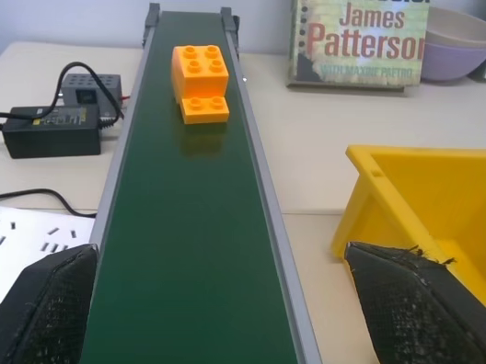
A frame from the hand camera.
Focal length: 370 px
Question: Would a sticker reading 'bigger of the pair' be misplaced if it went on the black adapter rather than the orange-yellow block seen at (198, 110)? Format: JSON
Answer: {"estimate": "no"}

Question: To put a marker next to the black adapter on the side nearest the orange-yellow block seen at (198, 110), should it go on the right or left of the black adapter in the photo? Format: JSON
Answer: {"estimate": "right"}

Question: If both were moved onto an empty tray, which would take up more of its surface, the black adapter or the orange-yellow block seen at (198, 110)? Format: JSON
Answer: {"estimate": "the black adapter"}

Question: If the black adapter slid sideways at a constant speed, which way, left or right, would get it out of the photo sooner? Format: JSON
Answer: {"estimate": "left"}

